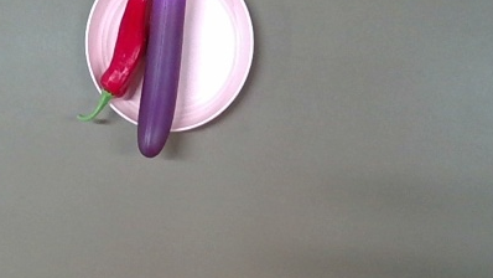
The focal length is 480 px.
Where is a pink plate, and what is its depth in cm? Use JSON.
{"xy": [219, 31], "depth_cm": 56.3}
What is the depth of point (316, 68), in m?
0.57
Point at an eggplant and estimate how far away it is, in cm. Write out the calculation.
Location: (167, 19)
Edge pixels: (149, 38), (182, 41)
Span in the image = √((182 − 149)² + (41 − 38)²) = 33 px
Physical span ≈ 3.7 cm
Distance = focal length × physical span ÷ span in the image = 480 × 3.7 ÷ 33 = 53.8 cm
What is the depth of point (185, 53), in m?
0.57
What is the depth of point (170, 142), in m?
0.60
